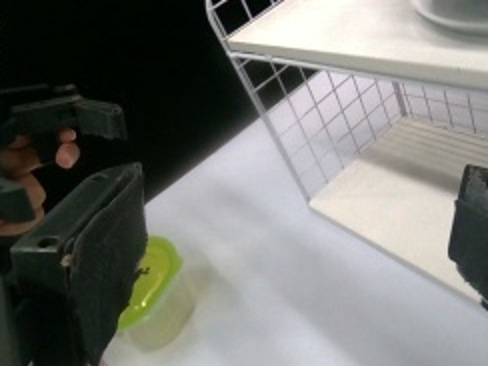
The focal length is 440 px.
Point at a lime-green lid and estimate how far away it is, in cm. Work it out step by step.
Location: (163, 261)
Edge pixels: (139, 321), (169, 241)
Size in pixels = √((169 - 139)² + (321 - 241)²) = 85 px
True size ≈ 7.7 cm
Distance from the camera = focal length × true size / size in pixels = 440 × 7.7 / 85 = 39.9 cm
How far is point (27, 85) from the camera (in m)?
1.028
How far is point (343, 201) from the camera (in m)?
0.423
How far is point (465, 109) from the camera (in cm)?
45.0
